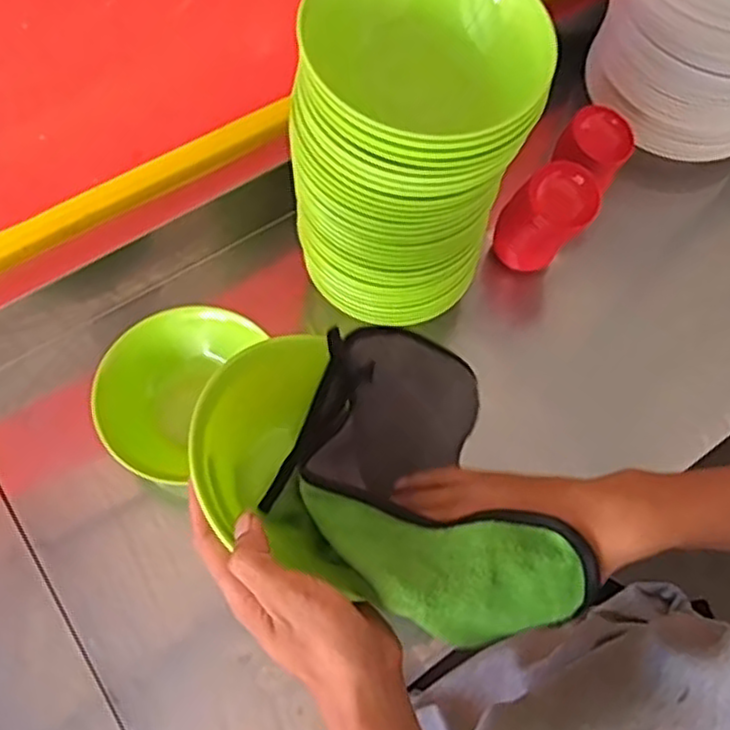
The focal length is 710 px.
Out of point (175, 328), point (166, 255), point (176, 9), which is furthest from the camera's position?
point (166, 255)

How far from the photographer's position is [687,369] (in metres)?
1.064

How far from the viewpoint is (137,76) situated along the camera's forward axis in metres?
0.616

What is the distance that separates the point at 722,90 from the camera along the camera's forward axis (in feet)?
2.498

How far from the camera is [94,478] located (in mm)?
686

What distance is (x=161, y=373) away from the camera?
2.193ft

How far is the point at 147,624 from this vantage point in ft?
2.075

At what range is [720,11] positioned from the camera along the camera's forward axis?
27.03 inches

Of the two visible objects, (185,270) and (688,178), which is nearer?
(185,270)

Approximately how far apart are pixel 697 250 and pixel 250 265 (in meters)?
0.602

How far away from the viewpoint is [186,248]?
2.576 ft

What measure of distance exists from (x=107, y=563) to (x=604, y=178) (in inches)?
24.93

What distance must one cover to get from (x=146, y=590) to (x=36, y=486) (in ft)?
0.485

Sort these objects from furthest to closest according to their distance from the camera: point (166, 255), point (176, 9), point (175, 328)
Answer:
1. point (166, 255)
2. point (175, 328)
3. point (176, 9)

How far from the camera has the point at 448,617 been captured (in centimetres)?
36.9

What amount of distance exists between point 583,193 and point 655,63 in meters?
0.199

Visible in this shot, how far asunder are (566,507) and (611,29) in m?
0.633

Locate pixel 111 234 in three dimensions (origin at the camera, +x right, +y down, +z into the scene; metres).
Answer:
(-0.256, -0.132, 0.720)

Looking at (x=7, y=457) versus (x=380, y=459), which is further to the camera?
(x=7, y=457)

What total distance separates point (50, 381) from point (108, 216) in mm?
193

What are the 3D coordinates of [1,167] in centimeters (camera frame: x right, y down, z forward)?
(-30.4, -16.5, 59.6)

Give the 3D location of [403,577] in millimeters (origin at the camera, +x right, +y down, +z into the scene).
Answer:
(20, 111, 374)

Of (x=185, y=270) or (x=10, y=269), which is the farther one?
(x=185, y=270)
